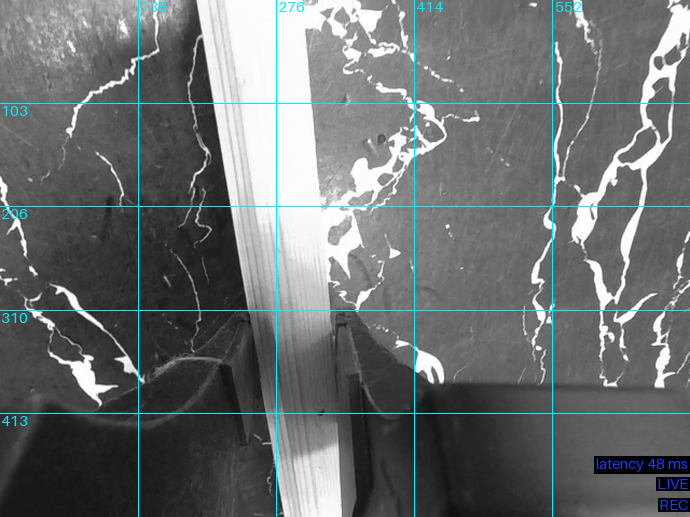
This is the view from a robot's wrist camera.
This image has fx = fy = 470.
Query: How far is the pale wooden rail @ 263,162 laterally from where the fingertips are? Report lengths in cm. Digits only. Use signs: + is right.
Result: -0.6
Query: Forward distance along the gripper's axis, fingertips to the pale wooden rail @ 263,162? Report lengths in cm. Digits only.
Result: 0.9
